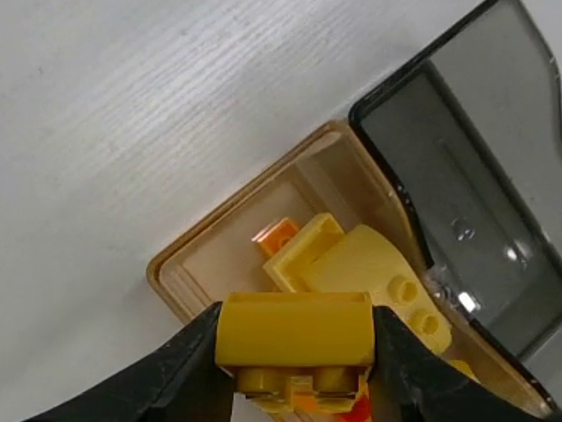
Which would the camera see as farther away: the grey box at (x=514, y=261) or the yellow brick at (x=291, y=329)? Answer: the grey box
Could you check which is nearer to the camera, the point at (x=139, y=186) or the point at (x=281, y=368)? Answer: the point at (x=281, y=368)
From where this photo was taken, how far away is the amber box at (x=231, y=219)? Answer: about 24.7 cm
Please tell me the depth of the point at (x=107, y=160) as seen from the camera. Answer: about 23.8 cm
